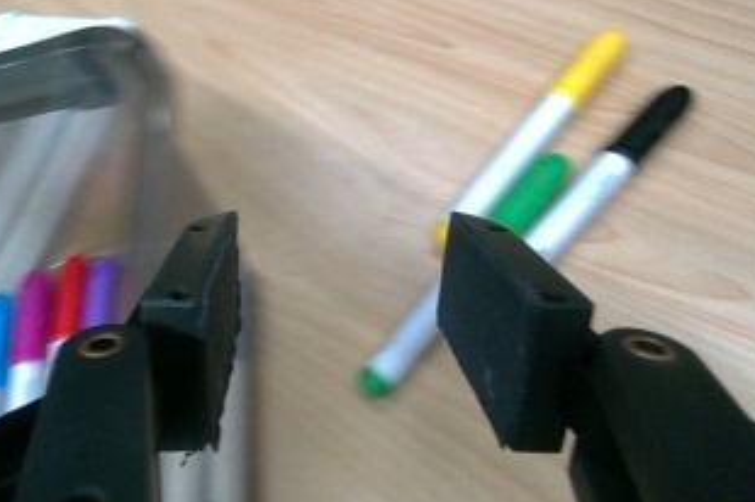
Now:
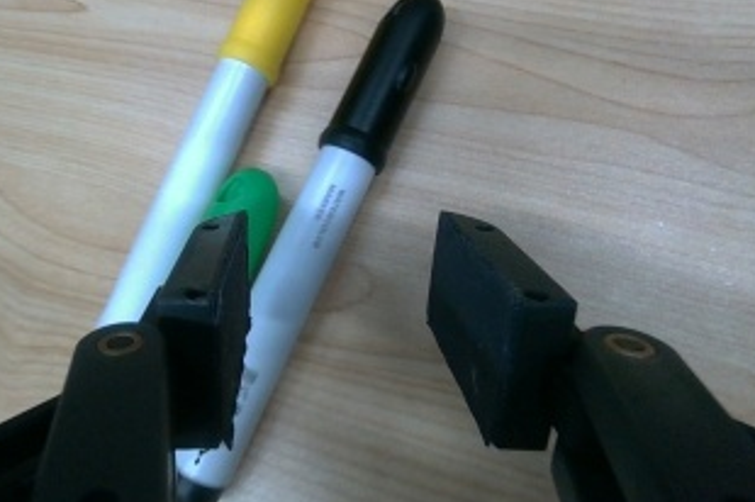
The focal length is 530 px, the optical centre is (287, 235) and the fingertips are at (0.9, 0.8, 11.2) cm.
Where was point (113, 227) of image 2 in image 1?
[452, 170]
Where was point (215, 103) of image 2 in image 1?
[536, 117]
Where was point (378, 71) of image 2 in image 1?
[649, 121]
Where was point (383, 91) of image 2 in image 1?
[649, 132]
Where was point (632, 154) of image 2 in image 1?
out of view
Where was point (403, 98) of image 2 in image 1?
[655, 140]
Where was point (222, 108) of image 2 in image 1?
[542, 121]
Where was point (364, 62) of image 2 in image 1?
[643, 114]
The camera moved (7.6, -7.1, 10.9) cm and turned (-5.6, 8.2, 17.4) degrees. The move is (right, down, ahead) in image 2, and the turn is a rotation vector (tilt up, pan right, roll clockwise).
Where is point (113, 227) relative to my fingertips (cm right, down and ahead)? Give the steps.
In image 1: (452, 170)
Lens distortion: small
Corrected for the turn = (452, 170) rotated by (5.6, -8.2, -17.4) degrees = (341, 85)
Disparity in x = 341 - 113 = 228 px
Pixels from centre = 341 - 287 = 54 px
Depth = (focal length × move right - pixels from centre × move ahead) / disparity = (530 × 7.6 - 54 × 10.9) / 228 = (4028 - 588.6) / 228 = 3439.4 / 228 = 15.1 cm
Right of the camera = (x - centre x) × depth / focal length = (113 - 287) × 15.1 / 530 = -5.0 cm
Down from the camera = (y - centre y) × depth / focal length = (227 - 235) × 15.1 / 530 = -0.2 cm
Offset = (right, down, depth) - fingertips = (-5.0, -0.2, 15.1) - (0.9, 0.8, 11.2) = (-5.9, -1.0, 3.9) cm
Between the fingers? no
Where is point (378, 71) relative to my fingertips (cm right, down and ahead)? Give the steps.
In image 1: (649, 121)
Lens distortion: small
Corrected for the turn = (649, 121) rotated by (5.6, -8.2, -17.4) degrees = (504, -12)
Disparity in x = 504 - 378 = 126 px
Pixels from centre = 504 - 287 = 217 px
Depth = (focal length × move right - pixels from centre × move ahead) / disparity = (530 × 7.6 - 217 × 10.9) / 126 = (4028 - 2365.3) / 126 = 1662.7 / 126 = 13.2 cm
Right of the camera = (x - centre x) × depth / focal length = (378 - 287) × 13.2 / 530 = 2.3 cm
Down from the camera = (y - centre y) × depth / focal length = (71 - 235) × 13.2 / 530 = -4.1 cm
Offset = (right, down, depth) - fingertips = (2.3, -4.1, 13.2) - (0.9, 0.8, 11.2) = (1.4, -4.9, 2.0) cm
Between the fingers? no
